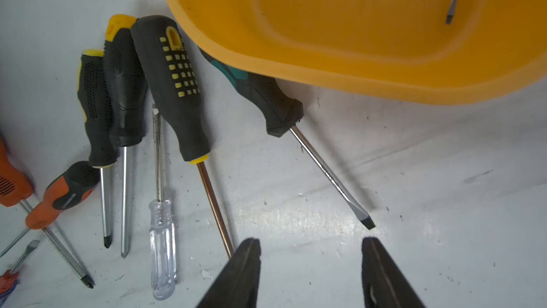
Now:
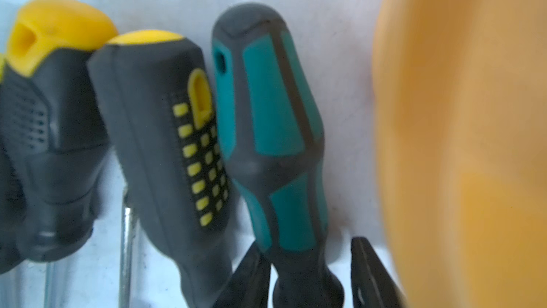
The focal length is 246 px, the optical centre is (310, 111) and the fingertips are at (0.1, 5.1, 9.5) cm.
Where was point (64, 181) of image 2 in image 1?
[127, 94]
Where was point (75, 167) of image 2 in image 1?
[131, 86]
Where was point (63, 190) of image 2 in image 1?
[127, 100]
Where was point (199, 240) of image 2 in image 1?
[179, 105]
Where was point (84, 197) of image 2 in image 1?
[137, 109]
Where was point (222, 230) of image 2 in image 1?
[195, 106]
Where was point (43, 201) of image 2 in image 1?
[119, 107]
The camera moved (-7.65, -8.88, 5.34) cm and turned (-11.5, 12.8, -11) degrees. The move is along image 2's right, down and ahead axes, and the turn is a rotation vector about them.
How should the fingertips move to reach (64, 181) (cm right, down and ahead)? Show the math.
In image 1: (127, 94)
Lens distortion: small
Without the rotation = (127, 94) rotated by (11.5, -12.8, 11) degrees = (22, -20)
Shift in y = -20 - 181 = -201 px
Pixels from centre = -20 - 111 = -131 px
Depth = (focal length × move down - pixels from centre × move ahead) / shift = (246 × (-8.88) - (-131) × 5.34) / (-201) = (-2184.48 - (-699.54)) / (-201) = -1484.94 / (-201) = 7.4 cm
Right of the camera = (x - centre x) × depth / focal length = (64 - 310) × 7.4 / 246 = -7.4 cm
Down from the camera = (y - centre y) × depth / focal length = (181 - 111) × 7.4 / 246 = 2.1 cm
Offset = (right, down, depth) - fingertips = (-7.4, 2.1, 7.4) - (0.1, 5.1, 9.5) = (-7.5, -3.0, -2.1) cm
Is that point where the fingertips would close? no
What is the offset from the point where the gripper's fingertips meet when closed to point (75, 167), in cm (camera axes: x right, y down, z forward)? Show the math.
In image 1: (131, 86)
Lens distortion: small
Without the rotation = (131, 86) rotated by (11.5, -12.8, 11) degrees = (29, -29)
Shift in y = -29 - 167 = -196 px
Pixels from centre = -29 - 111 = -140 px
Depth = (focal length × move down - pixels from centre × move ahead) / shift = (246 × (-8.88) - (-140) × 5.34) / (-196) = (-2184.48 - (-747.6)) / (-196) = -1436.88 / (-196) = 7.3 cm
Right of the camera = (x - centre x) × depth / focal length = (75 - 310) × 7.3 / 246 = -7.0 cm
Down from the camera = (y - centre y) × depth / focal length = (167 - 111) × 7.3 / 246 = 1.7 cm
Offset = (right, down, depth) - fingertips = (-7.0, 1.7, 7.3) - (0.1, 5.1, 9.5) = (-7.1, -3.4, -2.2) cm
Is that point where the fingertips would close? no
